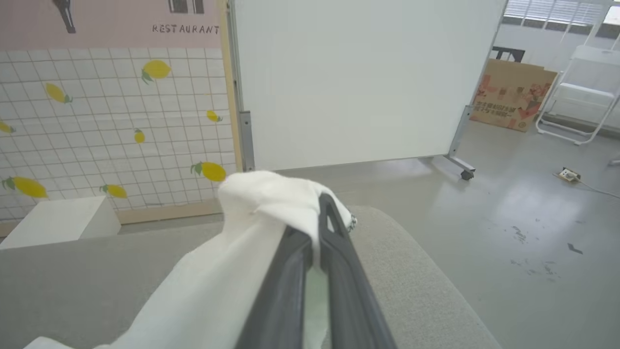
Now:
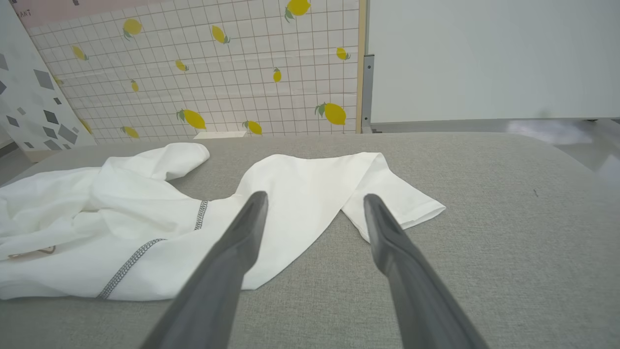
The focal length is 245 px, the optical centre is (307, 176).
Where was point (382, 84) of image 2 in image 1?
[261, 137]
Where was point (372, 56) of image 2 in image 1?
[248, 113]
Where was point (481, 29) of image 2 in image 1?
[339, 93]
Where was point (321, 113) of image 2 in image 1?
[198, 172]
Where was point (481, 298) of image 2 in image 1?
out of view
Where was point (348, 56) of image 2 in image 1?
[219, 119]
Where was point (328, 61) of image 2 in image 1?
[199, 122]
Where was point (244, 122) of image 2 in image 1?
[102, 187]
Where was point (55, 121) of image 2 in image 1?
out of view
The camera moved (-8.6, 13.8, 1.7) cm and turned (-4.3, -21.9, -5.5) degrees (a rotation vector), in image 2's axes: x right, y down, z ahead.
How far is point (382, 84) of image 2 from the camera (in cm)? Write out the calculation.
In image 1: (261, 137)
Lens distortion: small
Without the rotation = (261, 137) rotated by (4.3, 21.9, 5.5) degrees = (361, 118)
Parallax in y = 118 - 84 = 34 px
Pixels from centre = 118 - 176 = -58 px
Depth = (focal length * move down - pixels from centre * move ahead) / parallax = (245 * 13.8 - (-58) * 1.7) / 34 = (3381 - (-98.6)) / 34 = 3479.6 / 34 = 102.3 cm
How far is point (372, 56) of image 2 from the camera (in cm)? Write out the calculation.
In image 1: (248, 113)
Lens distortion: small
Without the rotation = (248, 113) rotated by (4.3, 21.9, 5.5) degrees = (350, 93)
Parallax in y = 93 - 56 = 37 px
Pixels from centre = 93 - 176 = -83 px
Depth = (focal length * move down - pixels from centre * move ahead) / parallax = (245 * 13.8 - (-83) * 1.7) / 37 = (3381 - (-141.1)) / 37 = 3522.1 / 37 = 95.2 cm
